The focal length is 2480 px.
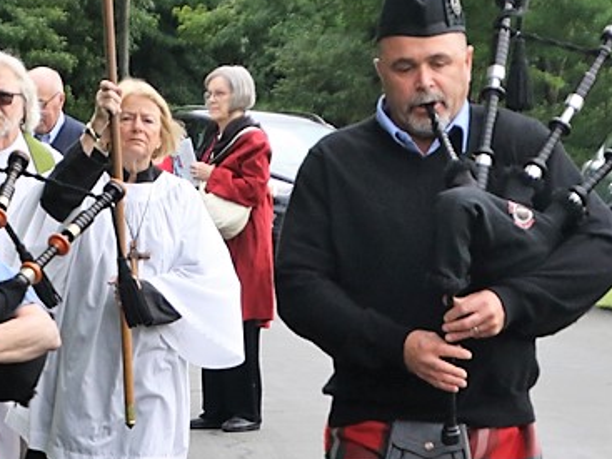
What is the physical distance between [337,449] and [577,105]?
93 cm

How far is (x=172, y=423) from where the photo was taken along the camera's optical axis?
27.1 ft

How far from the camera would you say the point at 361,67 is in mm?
48821

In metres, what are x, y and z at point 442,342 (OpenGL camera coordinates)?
(0.29, -0.24, -5.29)

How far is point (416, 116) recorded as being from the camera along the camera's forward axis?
5.48 meters

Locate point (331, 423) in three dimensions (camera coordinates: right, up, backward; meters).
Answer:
(0.06, -0.43, -5.57)

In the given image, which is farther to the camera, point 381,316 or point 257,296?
point 257,296

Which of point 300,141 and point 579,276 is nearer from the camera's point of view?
point 579,276

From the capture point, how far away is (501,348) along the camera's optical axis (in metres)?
5.48

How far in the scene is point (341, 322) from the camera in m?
5.38

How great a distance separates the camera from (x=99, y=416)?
323 inches

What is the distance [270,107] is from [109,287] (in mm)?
48221

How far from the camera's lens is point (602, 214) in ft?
18.4

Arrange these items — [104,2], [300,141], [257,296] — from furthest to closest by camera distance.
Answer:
[300,141] → [257,296] → [104,2]

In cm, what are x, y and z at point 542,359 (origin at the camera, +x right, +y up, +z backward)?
(168, -92, -1775)

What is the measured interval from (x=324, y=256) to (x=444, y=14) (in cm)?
60

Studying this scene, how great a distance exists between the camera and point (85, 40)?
66290 millimetres

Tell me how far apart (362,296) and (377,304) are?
4 centimetres

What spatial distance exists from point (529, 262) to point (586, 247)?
20 cm

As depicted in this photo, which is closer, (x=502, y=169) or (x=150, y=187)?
(x=502, y=169)

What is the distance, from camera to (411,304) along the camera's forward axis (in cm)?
544

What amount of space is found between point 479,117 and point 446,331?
52cm

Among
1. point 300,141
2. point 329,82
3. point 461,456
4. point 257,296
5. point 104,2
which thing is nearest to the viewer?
point 461,456
